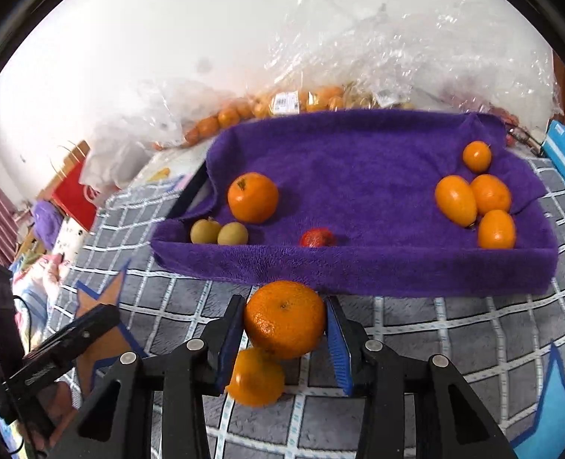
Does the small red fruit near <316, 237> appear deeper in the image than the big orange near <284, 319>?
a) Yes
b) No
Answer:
a
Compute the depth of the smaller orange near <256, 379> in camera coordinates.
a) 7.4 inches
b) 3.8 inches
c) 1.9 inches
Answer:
b
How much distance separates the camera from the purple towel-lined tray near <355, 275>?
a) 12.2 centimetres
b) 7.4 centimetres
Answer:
a
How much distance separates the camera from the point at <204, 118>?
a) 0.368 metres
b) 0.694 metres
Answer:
a
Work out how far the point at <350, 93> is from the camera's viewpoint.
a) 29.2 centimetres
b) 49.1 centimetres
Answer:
a
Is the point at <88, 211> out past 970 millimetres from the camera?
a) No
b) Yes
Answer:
a
